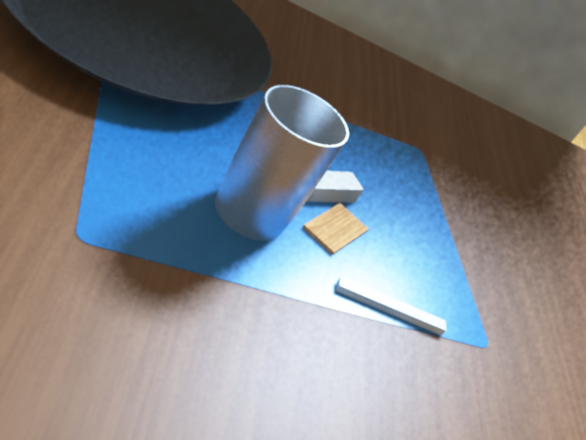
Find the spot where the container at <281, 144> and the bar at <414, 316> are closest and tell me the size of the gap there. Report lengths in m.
0.057
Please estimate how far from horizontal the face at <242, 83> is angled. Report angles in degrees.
35
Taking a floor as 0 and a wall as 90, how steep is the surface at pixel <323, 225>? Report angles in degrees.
0
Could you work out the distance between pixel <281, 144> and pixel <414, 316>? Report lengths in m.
0.180
